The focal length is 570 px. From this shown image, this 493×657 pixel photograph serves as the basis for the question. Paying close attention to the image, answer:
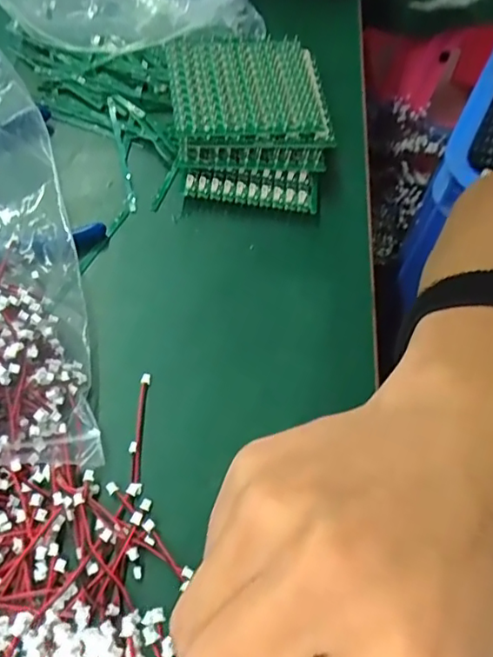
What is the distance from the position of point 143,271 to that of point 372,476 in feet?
0.71

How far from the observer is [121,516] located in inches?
10.04

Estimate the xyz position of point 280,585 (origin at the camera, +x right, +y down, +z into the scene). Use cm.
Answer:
(0.7, 5.4, 12.3)

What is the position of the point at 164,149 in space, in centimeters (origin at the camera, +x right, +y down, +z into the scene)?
(-5.2, -11.4, 35.7)

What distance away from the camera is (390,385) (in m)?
0.18

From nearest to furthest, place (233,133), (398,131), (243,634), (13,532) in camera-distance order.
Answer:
(243,634)
(13,532)
(233,133)
(398,131)

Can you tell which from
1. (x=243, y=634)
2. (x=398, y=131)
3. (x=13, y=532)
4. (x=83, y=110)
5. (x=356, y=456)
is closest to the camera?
(x=243, y=634)

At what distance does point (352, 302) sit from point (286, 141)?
104 mm

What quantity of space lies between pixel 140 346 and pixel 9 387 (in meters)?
0.07

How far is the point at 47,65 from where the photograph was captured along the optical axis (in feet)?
1.25

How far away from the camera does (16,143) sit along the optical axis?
31.7cm

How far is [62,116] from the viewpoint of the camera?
1.198 ft

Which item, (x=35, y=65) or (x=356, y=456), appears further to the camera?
(x=35, y=65)

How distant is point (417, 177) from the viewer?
2.885ft

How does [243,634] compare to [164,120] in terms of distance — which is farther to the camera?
[164,120]

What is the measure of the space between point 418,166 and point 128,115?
0.65 meters

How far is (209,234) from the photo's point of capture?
335 mm

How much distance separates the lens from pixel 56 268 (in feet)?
0.98

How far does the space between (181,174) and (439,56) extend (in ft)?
3.43

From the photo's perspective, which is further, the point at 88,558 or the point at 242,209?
the point at 242,209

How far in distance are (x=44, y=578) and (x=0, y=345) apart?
10.0 centimetres

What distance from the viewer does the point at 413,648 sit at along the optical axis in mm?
110

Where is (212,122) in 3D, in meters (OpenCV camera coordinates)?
(-0.020, -0.120, 0.328)
